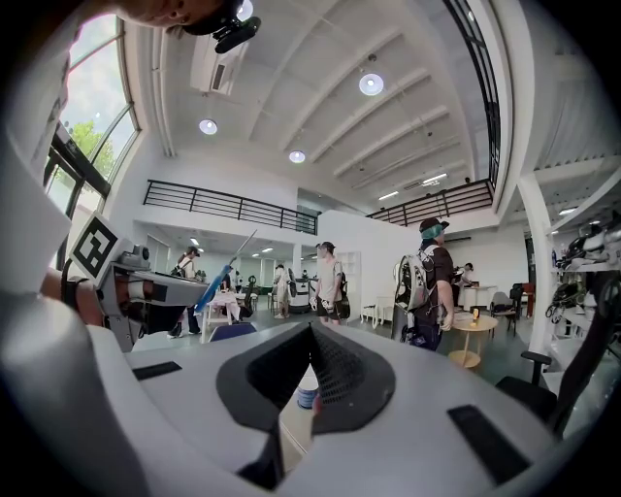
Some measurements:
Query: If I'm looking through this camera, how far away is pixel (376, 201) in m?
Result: 8.46 m
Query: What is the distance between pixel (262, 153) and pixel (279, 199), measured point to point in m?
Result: 2.06 m
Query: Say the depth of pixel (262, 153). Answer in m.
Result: 5.03 m
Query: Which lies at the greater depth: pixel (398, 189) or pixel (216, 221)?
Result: pixel (398, 189)
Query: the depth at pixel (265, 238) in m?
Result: 4.64 m
